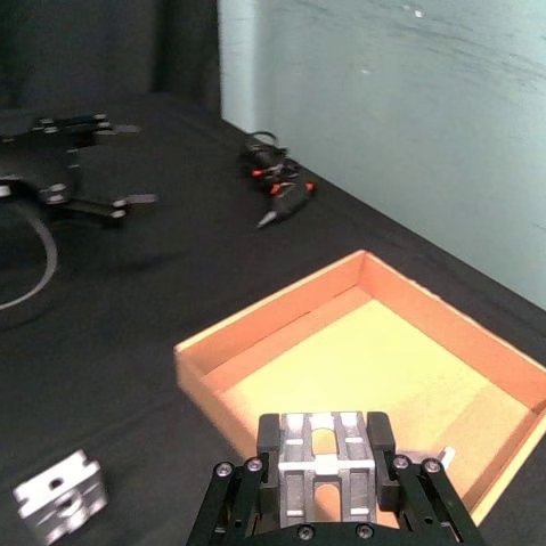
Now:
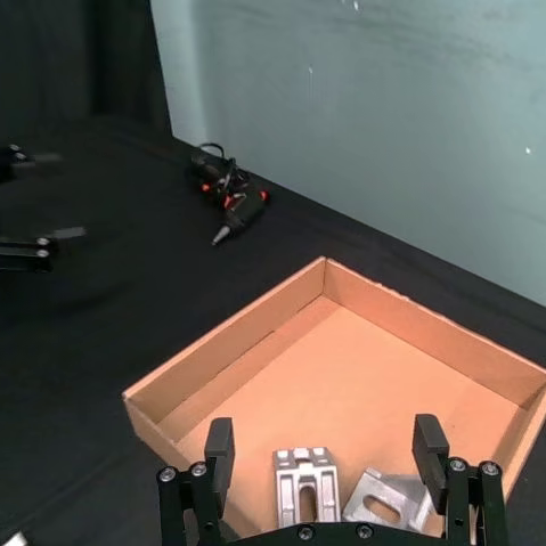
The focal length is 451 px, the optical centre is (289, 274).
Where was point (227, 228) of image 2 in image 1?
[273, 213]
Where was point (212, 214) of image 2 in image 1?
[259, 199]
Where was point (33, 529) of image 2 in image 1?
[92, 449]
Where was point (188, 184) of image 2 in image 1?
[239, 167]
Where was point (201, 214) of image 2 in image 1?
[249, 198]
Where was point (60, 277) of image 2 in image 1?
[119, 239]
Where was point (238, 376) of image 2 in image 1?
[275, 347]
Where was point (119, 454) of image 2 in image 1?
[165, 399]
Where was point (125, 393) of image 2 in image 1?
[177, 347]
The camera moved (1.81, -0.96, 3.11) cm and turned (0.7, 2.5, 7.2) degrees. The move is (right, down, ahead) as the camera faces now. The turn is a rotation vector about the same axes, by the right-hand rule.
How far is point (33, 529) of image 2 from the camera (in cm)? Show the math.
Same point in image 1: (92, 449)
Lens distortion: small
Corrected for the turn = (92, 449) rotated by (-0.7, -2.5, -7.2) degrees = (92, 484)
Parallax in x = 92 − 33 = 59 px
Pixels from centre = 92 − 289 = -197 px
Depth = (focal length × move right − pixels from centre × move ahead) / parallax = (451 × 1.81 − (-197) × 3.11) / 59 = (816.31 − (-612.67)) / 59 = 1428.98 / 59 = 24.2 cm
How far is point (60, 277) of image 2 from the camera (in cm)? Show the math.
Same point in image 1: (119, 239)
Lens distortion: small
Corrected for the turn = (119, 239) rotated by (-0.7, -2.5, -7.2) degrees = (94, 267)
Parallax in x = 94 − 60 = 34 px
Pixels from centre = 94 − 289 = -195 px
Depth = (focal length × move right − pixels from centre × move ahead) / parallax = (451 × 1.81 − (-195) × 3.11) / 34 = (816.31 − (-606.45)) / 34 = 1422.76 / 34 = 41.8 cm
